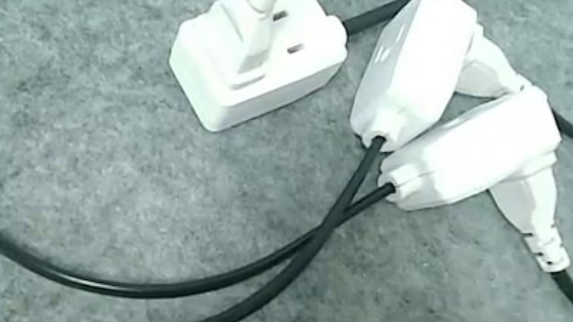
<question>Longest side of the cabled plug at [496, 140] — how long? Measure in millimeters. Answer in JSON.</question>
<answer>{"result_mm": 56}</answer>
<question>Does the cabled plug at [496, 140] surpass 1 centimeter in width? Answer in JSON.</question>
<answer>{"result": true}</answer>
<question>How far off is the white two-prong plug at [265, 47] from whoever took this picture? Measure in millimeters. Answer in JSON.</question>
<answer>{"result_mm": 175}</answer>
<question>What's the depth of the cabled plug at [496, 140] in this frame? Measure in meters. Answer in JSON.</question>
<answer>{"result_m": 0.191}</answer>
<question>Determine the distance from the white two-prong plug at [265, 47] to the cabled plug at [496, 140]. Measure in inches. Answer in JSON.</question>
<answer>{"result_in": 3.0}</answer>
